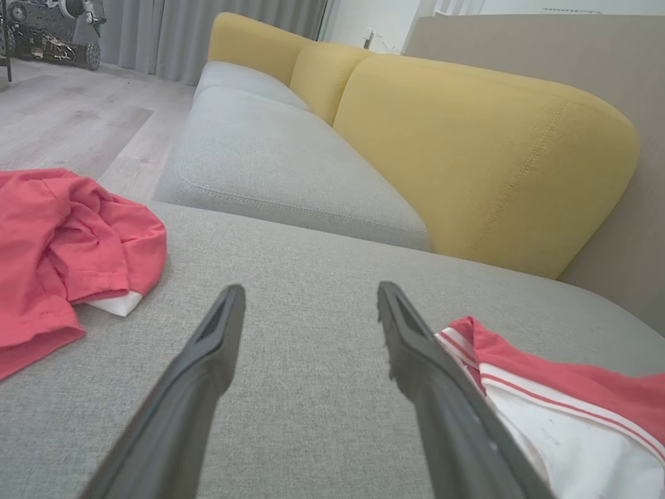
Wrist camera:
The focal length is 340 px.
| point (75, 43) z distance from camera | 2.40 metres |
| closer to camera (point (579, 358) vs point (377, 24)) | point (579, 358) |
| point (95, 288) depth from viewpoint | 0.21 metres |
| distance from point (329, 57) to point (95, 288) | 1.89 metres |
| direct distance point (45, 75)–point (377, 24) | 2.09 metres |
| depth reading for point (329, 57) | 1.79 metres |
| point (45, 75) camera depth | 1.99 metres |
